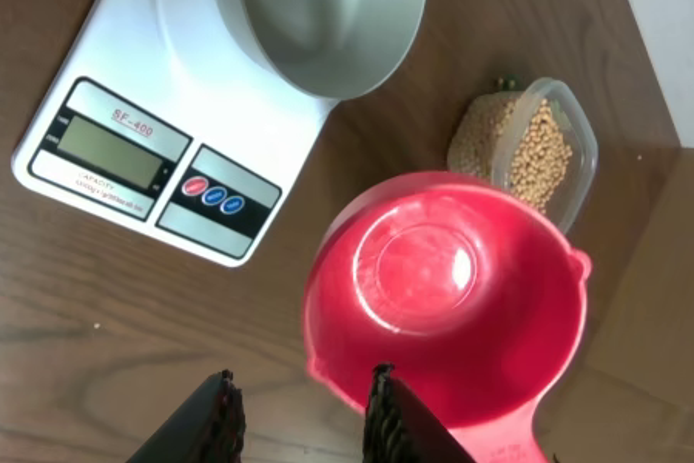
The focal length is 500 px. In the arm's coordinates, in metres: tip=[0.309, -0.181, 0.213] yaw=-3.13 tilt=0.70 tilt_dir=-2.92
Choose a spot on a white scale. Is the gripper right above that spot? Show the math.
White scale: at (171, 135)
Spot straight below the gripper: (36, 191)
Offset right in the picture ~ 0.069 m
Offset up in the picture ~ 0.023 m
Picture right, in the arm's axes = (cos(yaw), sin(yaw)) = (cos(-3.13), sin(-3.13)) = (-1.000, -0.012)
Picture up, in the arm's axes = (-sin(yaw), cos(yaw)) = (0.012, -1.000)
Move = offset right * picture right + offset up * picture up = 0.069 * (-1.000, -0.012) + 0.023 * (0.012, -1.000) = (-0.069, -0.024) m
New position = tip + move = (0.309, -0.181) + (-0.069, -0.024) = (0.240, -0.205) m
Distance to move = sqrt((-0.069)**2 + (-0.024)**2) = 0.073 m
Lined up (within 0.02 m)? 0.073 >= 0.02, so no
